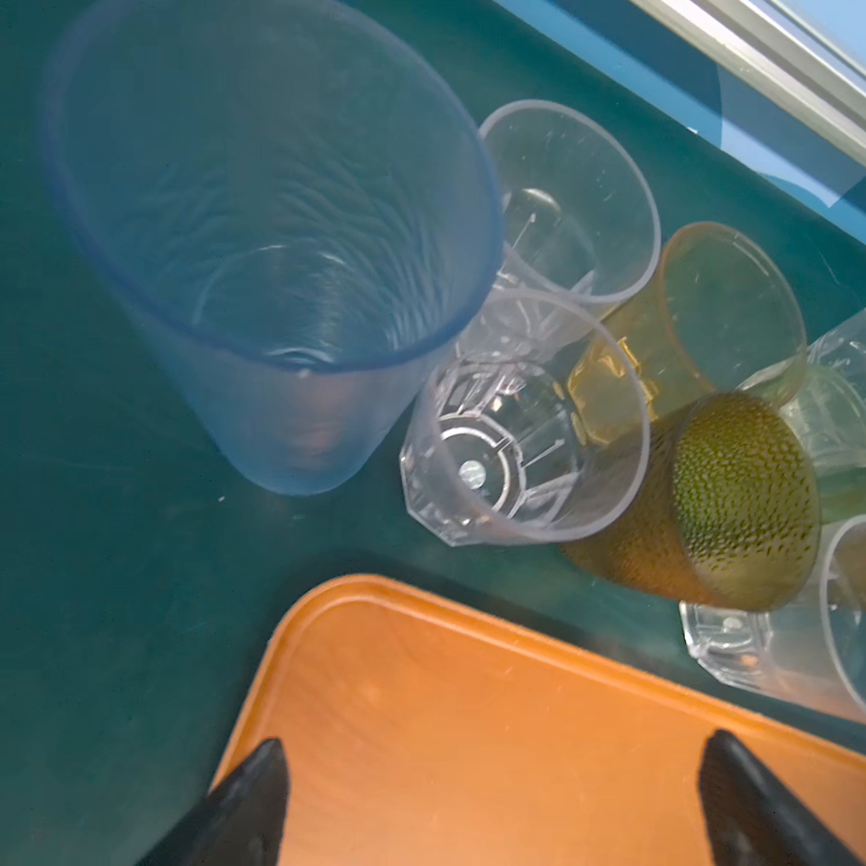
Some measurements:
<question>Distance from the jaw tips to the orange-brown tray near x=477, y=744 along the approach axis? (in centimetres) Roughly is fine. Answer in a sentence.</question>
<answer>Moving straight along its axis, the tool tip reaches the level of the orange-brown tray near x=477, y=744 after 8 cm.</answer>
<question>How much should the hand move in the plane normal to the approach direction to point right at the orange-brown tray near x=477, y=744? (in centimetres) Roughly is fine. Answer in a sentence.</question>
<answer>The in-plane displacement from the gripper axis to the orange-brown tray near x=477, y=744 amounts to 1 cm left and 10 cm down.</answer>
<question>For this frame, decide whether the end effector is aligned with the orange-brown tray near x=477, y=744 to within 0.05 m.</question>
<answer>No</answer>
